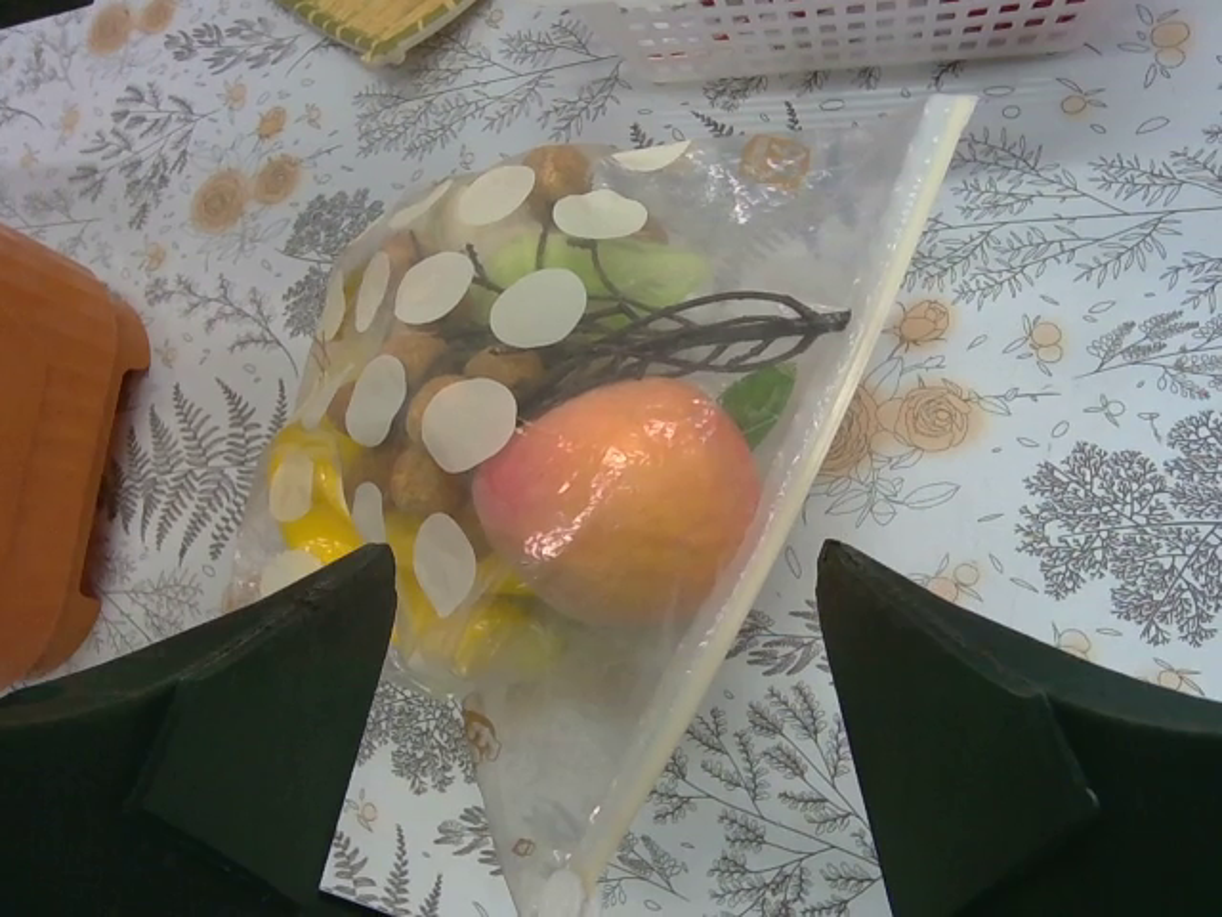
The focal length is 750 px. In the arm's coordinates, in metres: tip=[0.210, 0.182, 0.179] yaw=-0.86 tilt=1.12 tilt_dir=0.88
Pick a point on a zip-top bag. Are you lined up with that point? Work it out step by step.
Zip-top bag: at (575, 365)
Going straight down, the gripper lands at: (664, 579)
Error right in the image: about -0.024 m
Error up in the image: about 0.059 m
Image right, in the arm's axes = (cos(yaw), sin(yaw)) = (cos(-0.86), sin(-0.86)) = (0.652, -0.758)
Image up, in the arm's axes = (-sin(yaw), cos(yaw)) = (0.758, 0.652)
Move = error right * image right + error up * image up = -0.024 * (0.652, -0.758) + 0.059 * (0.758, 0.652) = (0.029, 0.057) m
Goal = tip + move = (0.210, 0.182) + (0.029, 0.057) = (0.239, 0.239) m
Distance to move = sqrt(0.029^2 + 0.057^2) = 0.064 m
Lined up (within 0.02 m)? 0.064 >= 0.02, so no
